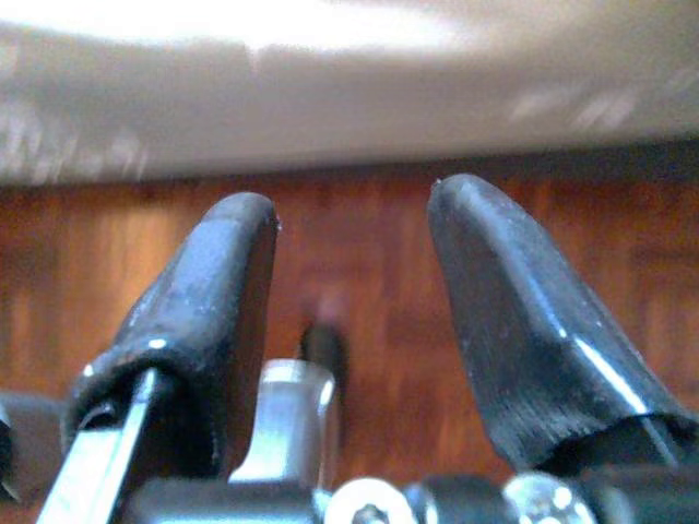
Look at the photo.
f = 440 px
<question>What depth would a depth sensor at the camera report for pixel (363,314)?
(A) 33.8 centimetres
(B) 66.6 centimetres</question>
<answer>(B) 66.6 centimetres</answer>
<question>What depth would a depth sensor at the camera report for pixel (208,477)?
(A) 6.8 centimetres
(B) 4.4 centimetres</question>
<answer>(A) 6.8 centimetres</answer>
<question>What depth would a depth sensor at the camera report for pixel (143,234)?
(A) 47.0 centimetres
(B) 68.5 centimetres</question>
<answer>(B) 68.5 centimetres</answer>
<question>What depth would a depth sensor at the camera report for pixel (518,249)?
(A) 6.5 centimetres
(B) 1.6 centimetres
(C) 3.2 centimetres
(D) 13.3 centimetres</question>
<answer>(A) 6.5 centimetres</answer>
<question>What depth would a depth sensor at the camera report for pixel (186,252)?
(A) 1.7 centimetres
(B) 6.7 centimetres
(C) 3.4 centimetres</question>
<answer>(B) 6.7 centimetres</answer>
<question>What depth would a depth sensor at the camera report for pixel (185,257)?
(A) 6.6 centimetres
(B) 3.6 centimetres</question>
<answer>(A) 6.6 centimetres</answer>
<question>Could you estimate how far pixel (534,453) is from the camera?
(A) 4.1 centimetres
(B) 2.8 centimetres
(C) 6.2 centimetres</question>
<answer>(C) 6.2 centimetres</answer>
